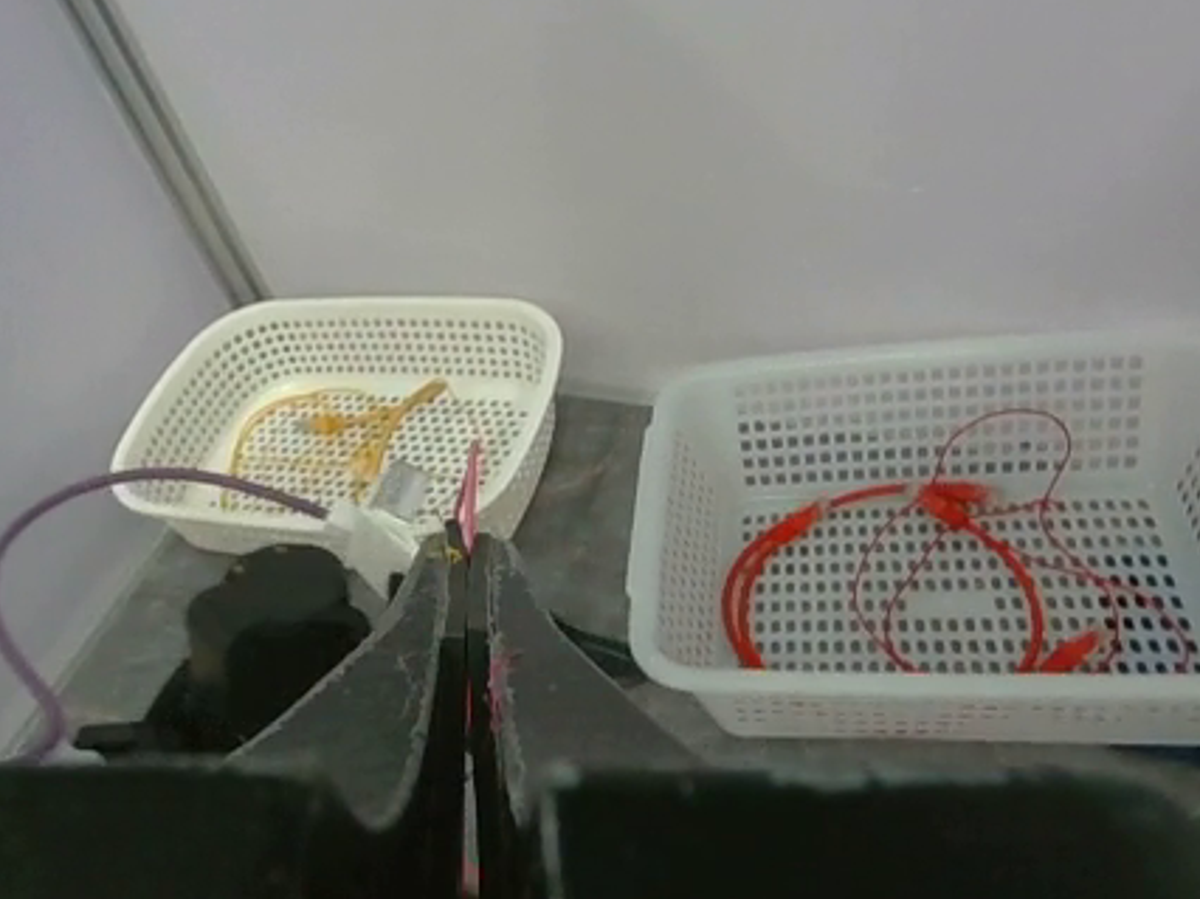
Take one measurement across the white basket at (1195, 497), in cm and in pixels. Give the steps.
True size ≈ 24.9 cm
Opposite edges: (1009, 339), (1009, 739)
Size in the image = 739 - 339 = 400 px
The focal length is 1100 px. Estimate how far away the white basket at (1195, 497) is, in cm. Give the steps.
Depth = focal length × true size / size in the image = 1100 × 24.9 / 400 = 68.5 cm
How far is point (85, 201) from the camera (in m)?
0.907
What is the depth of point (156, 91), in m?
0.922
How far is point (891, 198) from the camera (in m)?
0.688
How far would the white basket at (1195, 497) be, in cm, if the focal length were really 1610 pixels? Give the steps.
Depth = focal length × true size / size in the image = 1610 × 24.9 / 400 = 100.2 cm
